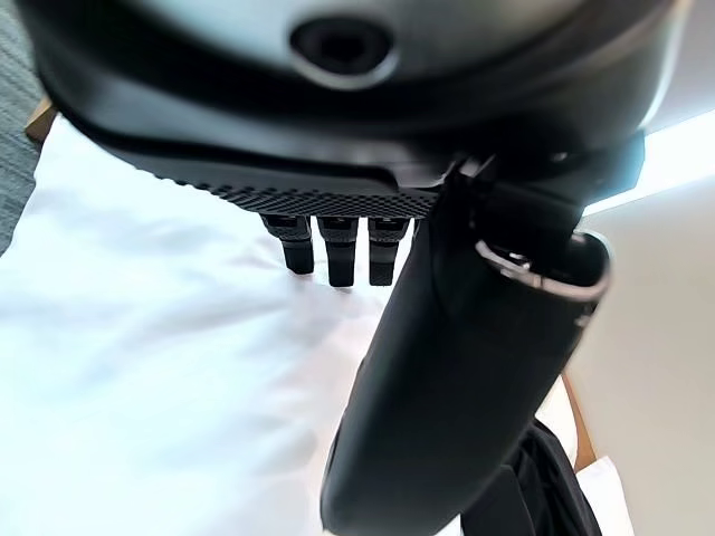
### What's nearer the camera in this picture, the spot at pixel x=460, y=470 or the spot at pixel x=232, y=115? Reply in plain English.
The spot at pixel x=232, y=115 is the nearer one.

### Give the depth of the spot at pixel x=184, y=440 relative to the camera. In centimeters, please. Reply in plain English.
I'd say 13.8 cm.

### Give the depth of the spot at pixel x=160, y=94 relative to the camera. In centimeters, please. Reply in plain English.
About 5.0 cm.

